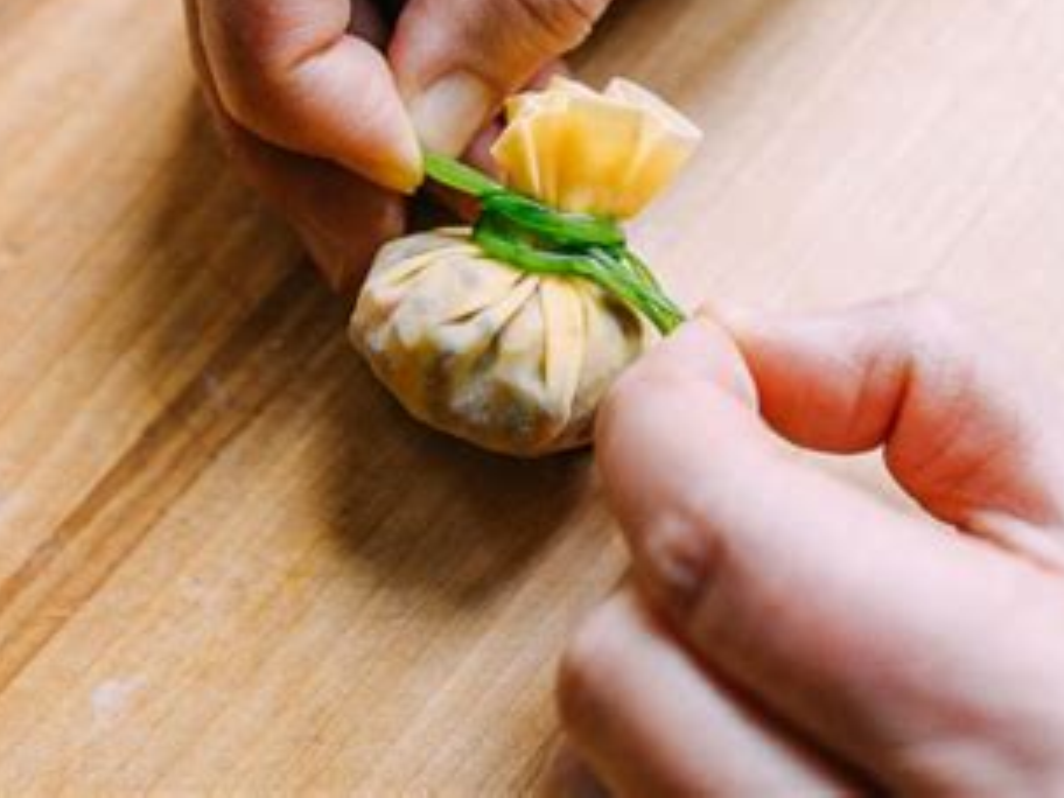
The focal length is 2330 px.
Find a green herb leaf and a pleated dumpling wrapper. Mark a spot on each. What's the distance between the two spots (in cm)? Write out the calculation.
Green herb leaf: pixel (558, 243), depth ≈ 35.6 cm
Pleated dumpling wrapper: pixel (509, 313), depth ≈ 34.9 cm
Offset in the image plane ≈ 1.3 cm
Depth offset = 35.6 - 34.9 = 0.7 cm
Straight-line distance = √(offset in the image plane² + depth offset²) = √(1.3² + 0.7²) = 1.5 cm
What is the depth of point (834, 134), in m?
0.40
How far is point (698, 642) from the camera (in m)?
0.30
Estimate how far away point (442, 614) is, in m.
0.36
